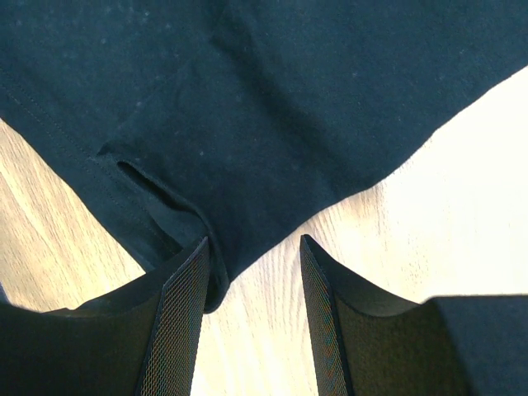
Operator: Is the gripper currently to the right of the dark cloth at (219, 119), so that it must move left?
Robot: Yes.
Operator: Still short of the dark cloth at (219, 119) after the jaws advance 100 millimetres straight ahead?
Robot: No.
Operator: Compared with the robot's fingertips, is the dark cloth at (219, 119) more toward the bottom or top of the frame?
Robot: Top.
